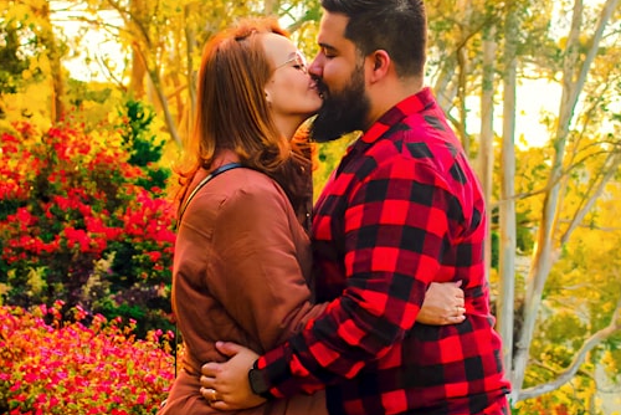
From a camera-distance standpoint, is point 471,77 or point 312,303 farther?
point 471,77

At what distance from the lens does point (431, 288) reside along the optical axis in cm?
241

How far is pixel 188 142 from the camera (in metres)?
2.66

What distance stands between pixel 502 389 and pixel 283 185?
0.62 m

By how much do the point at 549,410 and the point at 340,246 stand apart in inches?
850

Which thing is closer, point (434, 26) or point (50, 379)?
point (50, 379)

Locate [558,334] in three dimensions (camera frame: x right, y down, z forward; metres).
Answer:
(5.07, 2.61, 24.72)

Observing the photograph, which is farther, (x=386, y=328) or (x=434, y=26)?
(x=434, y=26)

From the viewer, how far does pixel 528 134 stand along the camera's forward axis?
1981cm

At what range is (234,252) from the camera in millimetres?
2341

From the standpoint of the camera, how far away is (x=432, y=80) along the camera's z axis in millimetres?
15329

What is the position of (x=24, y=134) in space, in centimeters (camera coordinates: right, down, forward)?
(-341, -86, 1462)

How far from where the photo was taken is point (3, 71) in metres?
19.2

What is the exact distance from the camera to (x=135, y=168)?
44.1ft

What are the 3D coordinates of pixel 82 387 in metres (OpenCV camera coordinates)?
(-1.34, 1.06, 7.18)

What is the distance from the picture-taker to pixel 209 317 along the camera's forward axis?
2.43m

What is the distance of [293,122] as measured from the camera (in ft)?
8.38

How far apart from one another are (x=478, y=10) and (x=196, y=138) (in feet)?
37.8

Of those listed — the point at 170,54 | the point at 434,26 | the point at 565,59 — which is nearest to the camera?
the point at 434,26

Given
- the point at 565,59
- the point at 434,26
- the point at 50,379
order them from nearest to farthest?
the point at 50,379, the point at 434,26, the point at 565,59

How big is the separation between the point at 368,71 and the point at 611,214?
79.0 ft

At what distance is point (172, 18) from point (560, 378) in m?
7.47

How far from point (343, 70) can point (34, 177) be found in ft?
37.4
